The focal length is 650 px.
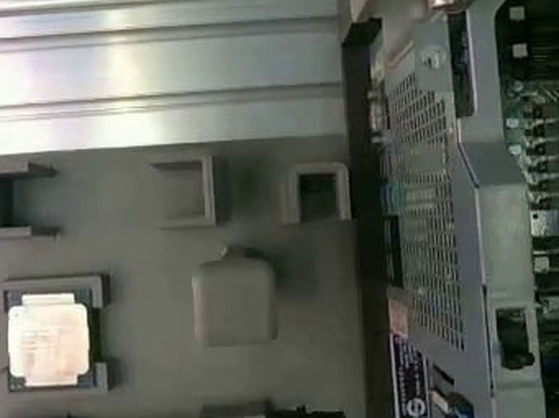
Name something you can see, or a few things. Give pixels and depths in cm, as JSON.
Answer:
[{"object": "cpu", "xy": [51, 338], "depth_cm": 34.9}]

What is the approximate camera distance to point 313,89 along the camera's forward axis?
377 mm

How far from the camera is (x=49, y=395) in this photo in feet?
1.19

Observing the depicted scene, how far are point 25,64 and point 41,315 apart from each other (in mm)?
144

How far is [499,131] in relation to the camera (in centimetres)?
22.5

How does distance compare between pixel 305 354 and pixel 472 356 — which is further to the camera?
pixel 305 354

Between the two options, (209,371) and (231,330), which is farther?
(209,371)

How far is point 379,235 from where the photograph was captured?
0.36m

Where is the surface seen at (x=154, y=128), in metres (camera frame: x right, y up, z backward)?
(-0.072, 0.046, -0.372)

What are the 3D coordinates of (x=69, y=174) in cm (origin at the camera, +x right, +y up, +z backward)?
(-11.9, 2.0, -36.5)

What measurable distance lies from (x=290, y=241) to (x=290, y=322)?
4.5 cm

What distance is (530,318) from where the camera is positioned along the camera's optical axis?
0.687 ft

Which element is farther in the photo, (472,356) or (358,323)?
(358,323)

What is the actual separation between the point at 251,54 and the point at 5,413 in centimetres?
24.6

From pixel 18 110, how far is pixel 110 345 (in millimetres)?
144

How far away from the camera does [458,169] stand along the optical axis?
0.23 meters

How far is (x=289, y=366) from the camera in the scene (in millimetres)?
368

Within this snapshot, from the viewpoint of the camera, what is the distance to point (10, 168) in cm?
32.9
